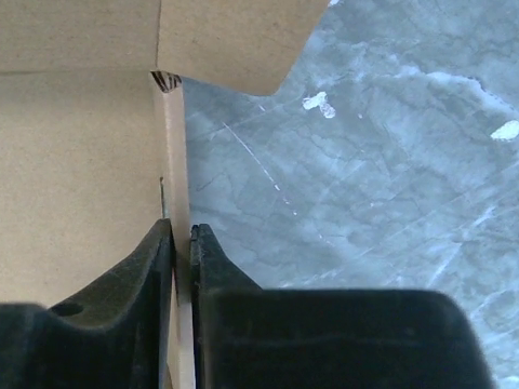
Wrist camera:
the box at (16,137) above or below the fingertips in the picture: above
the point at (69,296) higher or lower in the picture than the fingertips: lower
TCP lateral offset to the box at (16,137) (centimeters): left by 6
